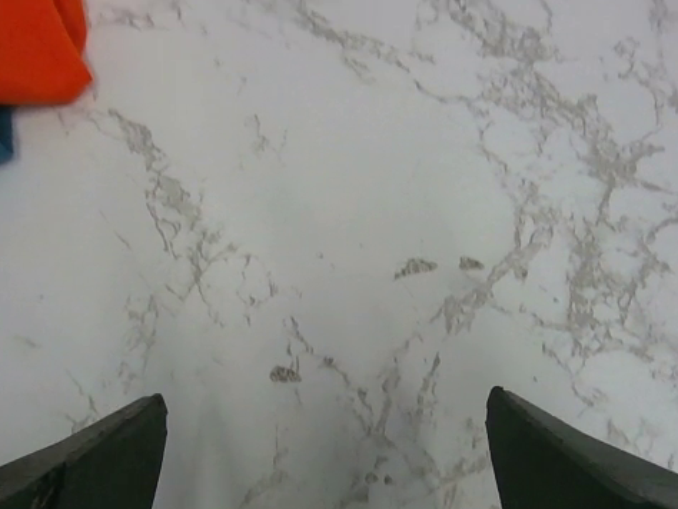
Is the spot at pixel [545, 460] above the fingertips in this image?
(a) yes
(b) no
(b) no
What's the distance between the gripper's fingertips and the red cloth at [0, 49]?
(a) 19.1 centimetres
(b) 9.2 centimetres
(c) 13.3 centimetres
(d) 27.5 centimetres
(a) 19.1 centimetres
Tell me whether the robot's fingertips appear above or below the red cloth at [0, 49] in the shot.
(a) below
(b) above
(a) below
